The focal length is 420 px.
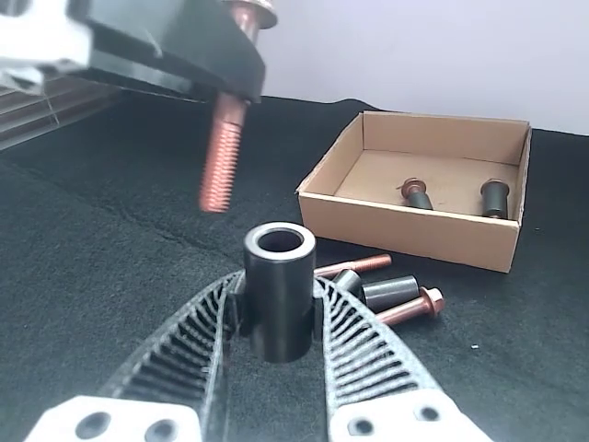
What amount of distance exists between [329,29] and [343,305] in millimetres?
463

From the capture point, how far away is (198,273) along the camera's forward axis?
0.33 metres

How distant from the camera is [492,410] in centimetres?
21.7

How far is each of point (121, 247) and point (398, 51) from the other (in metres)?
0.36

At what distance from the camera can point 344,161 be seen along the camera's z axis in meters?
0.41

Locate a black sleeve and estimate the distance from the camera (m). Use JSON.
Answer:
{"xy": [279, 272], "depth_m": 0.112}

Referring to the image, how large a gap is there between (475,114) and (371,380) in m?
0.44

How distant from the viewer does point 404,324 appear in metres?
0.27

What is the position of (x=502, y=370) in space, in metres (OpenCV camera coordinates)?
(0.117, 0.088, 0.234)

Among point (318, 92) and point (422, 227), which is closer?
point (422, 227)

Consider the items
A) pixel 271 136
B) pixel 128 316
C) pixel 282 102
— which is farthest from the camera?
pixel 282 102

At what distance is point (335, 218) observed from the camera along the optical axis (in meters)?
0.32

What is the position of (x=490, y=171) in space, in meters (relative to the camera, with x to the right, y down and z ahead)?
(0.183, -0.039, 0.384)

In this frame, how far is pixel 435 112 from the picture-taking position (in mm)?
491

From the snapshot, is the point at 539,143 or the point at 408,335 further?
the point at 539,143

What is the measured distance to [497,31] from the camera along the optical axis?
40.6 cm

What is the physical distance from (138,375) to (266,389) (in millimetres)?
173

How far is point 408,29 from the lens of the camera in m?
0.46
